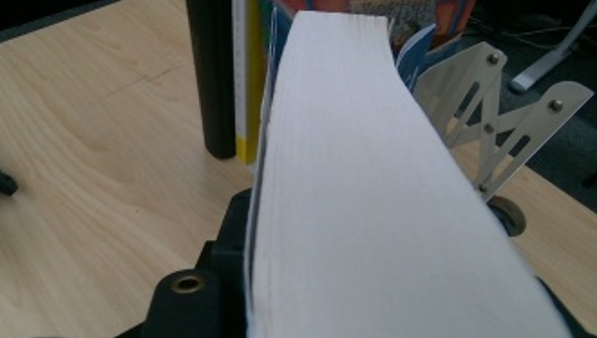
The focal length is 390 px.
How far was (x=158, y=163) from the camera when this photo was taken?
39.5cm

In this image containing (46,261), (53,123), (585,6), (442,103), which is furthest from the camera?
(585,6)

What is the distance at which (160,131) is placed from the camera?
1.382 ft

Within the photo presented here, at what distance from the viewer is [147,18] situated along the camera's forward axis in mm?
533

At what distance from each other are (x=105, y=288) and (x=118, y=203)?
8.2 cm

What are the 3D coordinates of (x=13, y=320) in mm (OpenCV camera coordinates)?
(-220, 117, 292)

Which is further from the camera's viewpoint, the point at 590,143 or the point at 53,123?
the point at 590,143

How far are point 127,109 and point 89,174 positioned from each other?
9.2 centimetres

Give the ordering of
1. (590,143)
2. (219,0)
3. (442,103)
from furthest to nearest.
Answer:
(590,143) > (442,103) > (219,0)

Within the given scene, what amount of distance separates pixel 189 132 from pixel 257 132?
0.315ft

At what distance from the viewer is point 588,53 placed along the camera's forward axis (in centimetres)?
178.0

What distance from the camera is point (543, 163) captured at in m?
1.360

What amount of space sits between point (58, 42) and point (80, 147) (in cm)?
17.7

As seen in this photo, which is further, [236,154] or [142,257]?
[236,154]

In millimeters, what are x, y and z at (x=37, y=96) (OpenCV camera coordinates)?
(-287, -80, 428)

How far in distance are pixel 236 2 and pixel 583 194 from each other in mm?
1432

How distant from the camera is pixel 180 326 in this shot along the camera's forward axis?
0.064 m

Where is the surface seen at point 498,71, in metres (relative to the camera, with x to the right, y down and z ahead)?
(0.159, -0.077, 0.318)

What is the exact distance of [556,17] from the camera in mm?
1891

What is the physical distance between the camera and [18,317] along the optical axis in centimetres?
29.4

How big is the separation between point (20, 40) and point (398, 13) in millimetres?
452

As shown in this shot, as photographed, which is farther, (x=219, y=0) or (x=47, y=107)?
(x=47, y=107)

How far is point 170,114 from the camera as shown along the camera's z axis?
0.437 metres
